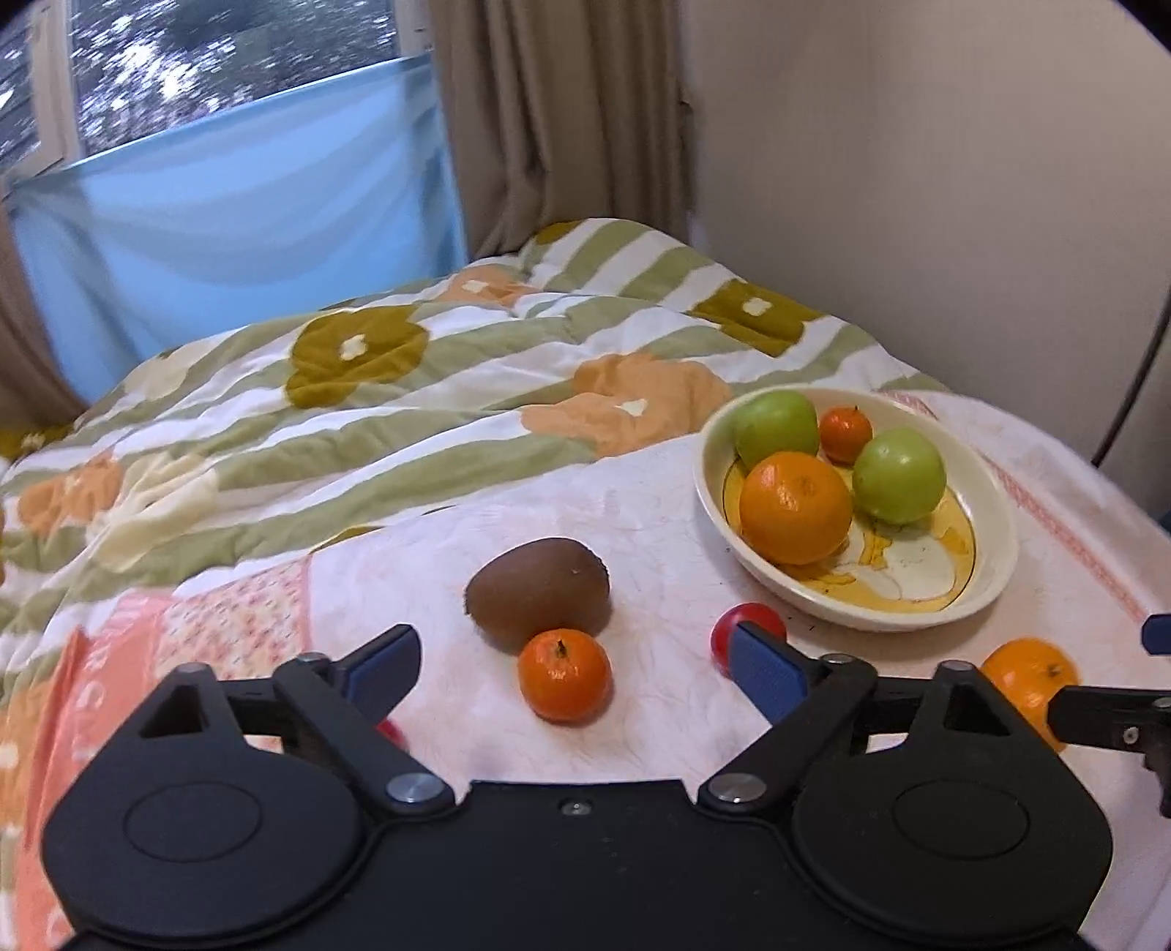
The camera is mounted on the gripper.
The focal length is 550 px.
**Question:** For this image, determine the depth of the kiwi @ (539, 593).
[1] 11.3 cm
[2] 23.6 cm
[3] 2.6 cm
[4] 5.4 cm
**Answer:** 2

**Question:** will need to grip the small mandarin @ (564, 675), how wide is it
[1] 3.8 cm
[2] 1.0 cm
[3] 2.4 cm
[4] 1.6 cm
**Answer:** 1

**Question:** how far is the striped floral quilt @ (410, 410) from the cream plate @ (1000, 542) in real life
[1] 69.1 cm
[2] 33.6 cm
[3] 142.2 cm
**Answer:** 1

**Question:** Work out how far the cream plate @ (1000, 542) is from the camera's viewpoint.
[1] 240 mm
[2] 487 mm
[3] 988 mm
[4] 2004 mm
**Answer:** 1

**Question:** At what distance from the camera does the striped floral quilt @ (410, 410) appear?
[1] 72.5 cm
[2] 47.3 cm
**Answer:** 1

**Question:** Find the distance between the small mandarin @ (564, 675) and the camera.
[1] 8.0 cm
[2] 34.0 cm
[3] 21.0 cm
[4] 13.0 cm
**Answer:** 3

